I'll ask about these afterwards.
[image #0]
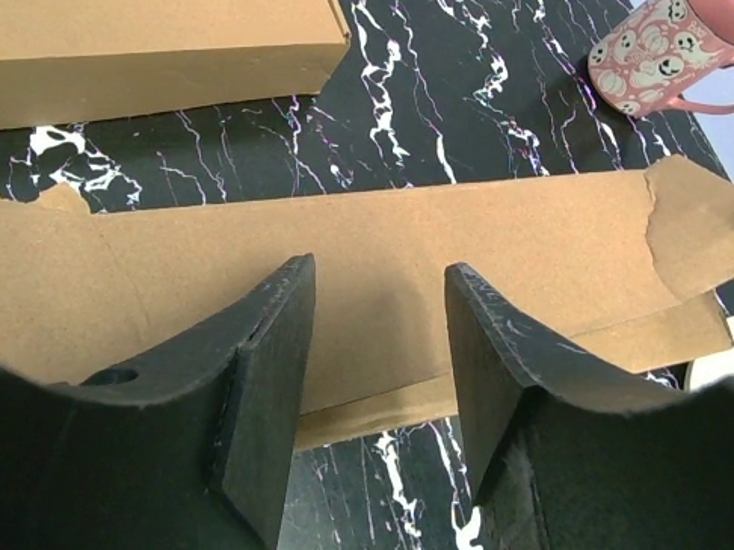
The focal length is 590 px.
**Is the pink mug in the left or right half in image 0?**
right

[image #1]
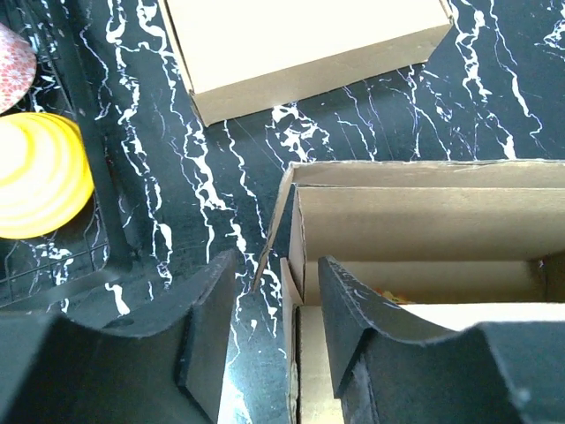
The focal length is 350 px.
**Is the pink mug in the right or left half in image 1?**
left

